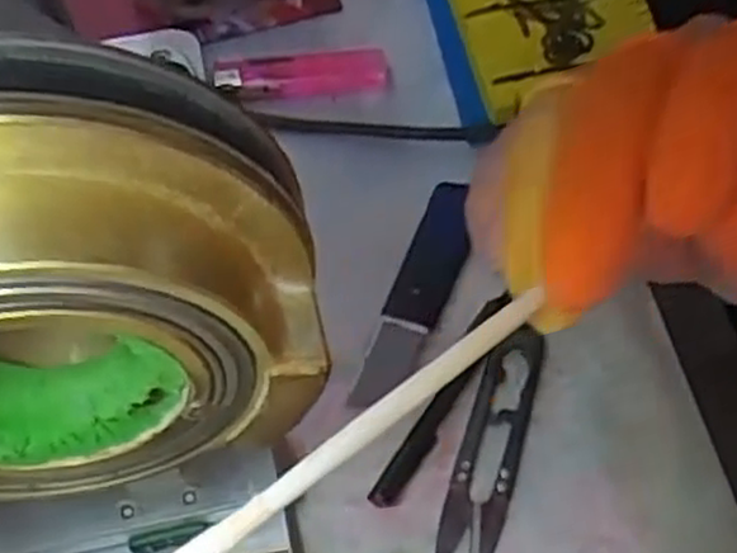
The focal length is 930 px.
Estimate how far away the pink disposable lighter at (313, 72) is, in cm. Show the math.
Edge pixels: (213, 83), (389, 67)
True size ≈ 8.0 cm
Size in the image = √((389 - 213)² + (83 - 67)²) = 177 px
Depth = focal length × true size / size in the image = 930 × 8.0 / 177 = 42.0 cm
